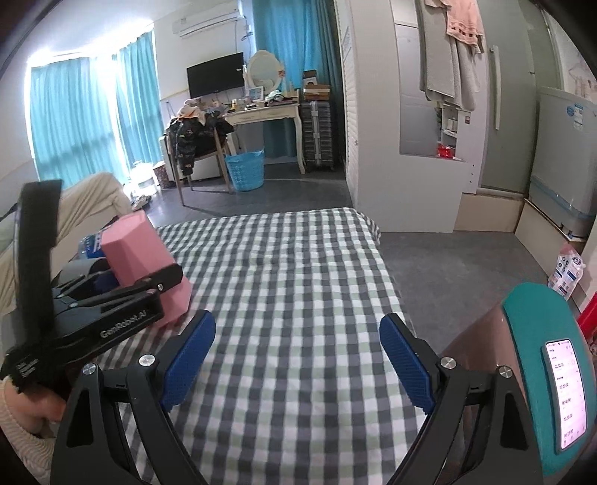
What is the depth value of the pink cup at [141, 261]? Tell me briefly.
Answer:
Close to 15.7 cm.
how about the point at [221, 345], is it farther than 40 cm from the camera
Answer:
Nope.
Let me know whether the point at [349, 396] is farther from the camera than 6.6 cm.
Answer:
Yep.
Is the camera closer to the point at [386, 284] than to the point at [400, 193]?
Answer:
Yep.
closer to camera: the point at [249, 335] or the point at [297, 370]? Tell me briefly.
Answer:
The point at [297, 370].
